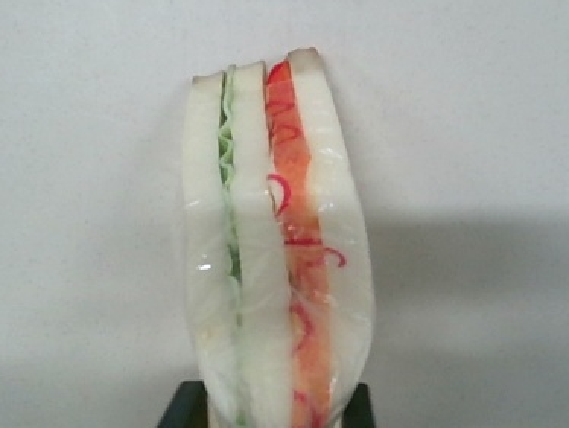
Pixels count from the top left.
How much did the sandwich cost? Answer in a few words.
Can't tell from the photo.

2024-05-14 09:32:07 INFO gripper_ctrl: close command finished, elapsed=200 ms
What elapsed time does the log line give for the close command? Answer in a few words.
200 ms

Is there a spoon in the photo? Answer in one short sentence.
No, there is no spoon in the photo.

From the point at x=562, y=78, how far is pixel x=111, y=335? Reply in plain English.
approx 19.1 centimeters

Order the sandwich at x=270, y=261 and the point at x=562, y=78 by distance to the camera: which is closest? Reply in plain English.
The sandwich, it seems.

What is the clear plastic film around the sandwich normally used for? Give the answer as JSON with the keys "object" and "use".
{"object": "clear plastic film", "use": "keeping food fresh and clean"}

